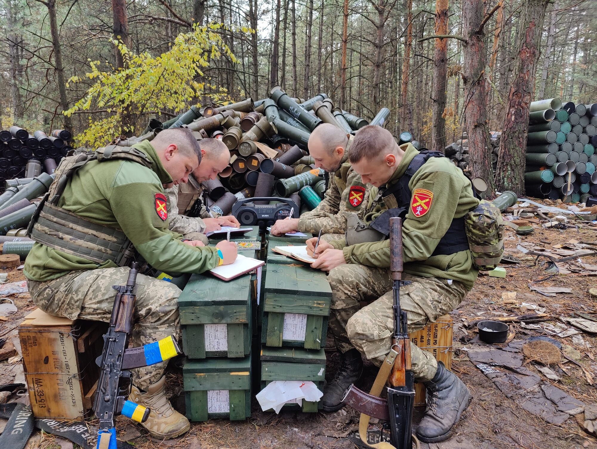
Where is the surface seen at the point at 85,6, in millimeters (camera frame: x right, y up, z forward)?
(-9121, 9326, 16125)

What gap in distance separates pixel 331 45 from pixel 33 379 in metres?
23.7

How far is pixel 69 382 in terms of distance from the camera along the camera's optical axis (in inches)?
98.0

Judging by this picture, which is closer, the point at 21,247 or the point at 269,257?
the point at 269,257

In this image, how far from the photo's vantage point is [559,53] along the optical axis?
30.1m

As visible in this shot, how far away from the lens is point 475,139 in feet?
26.4

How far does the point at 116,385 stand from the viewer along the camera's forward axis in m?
2.03

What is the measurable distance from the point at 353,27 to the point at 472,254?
27.2m

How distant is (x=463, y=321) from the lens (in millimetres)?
3973

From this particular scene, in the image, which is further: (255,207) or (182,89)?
(182,89)

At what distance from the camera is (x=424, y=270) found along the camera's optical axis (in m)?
2.69

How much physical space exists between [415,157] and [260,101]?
7.40 m

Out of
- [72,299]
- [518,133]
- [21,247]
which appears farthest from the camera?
[518,133]

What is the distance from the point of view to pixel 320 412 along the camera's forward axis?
2689 mm

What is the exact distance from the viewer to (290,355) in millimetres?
2506

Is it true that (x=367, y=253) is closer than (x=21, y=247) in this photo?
Yes

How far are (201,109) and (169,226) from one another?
5.55 meters

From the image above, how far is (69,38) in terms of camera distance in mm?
12688

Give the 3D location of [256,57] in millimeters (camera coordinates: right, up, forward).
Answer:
(-1901, 7555, 17062)

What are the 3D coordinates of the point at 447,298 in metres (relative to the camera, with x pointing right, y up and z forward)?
(1.04, -0.51, 2.63)

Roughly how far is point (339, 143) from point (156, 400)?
274 centimetres

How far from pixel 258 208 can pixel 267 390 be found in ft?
8.79

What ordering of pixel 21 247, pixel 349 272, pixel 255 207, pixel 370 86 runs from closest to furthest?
1. pixel 349 272
2. pixel 255 207
3. pixel 21 247
4. pixel 370 86
